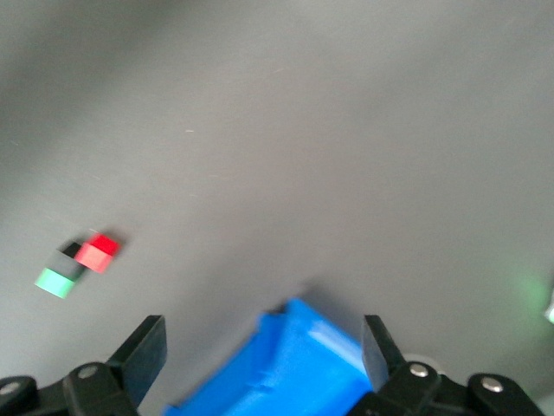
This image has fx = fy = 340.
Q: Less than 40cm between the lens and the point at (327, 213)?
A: No
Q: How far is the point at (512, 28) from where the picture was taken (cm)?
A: 44.9cm
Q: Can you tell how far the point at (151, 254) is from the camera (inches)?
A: 20.3in
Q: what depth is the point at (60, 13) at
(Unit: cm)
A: 39.5cm
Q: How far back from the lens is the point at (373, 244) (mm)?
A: 545mm
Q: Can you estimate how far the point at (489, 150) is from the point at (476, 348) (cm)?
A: 39.1cm
